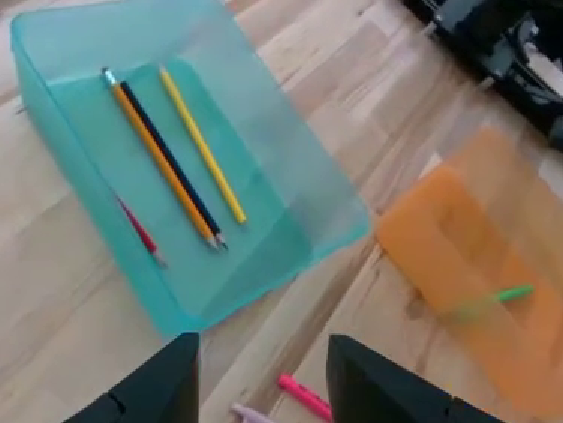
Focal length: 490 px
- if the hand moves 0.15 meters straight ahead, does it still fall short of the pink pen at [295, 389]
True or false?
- True
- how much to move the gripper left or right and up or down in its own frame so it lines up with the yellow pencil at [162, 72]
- Left by 0.073 meters, up by 0.078 meters
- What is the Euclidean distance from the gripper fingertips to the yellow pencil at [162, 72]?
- 0.402 meters
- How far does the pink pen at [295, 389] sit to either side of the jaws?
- Right by 0.042 meters
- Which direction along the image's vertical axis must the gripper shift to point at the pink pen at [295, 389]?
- Down
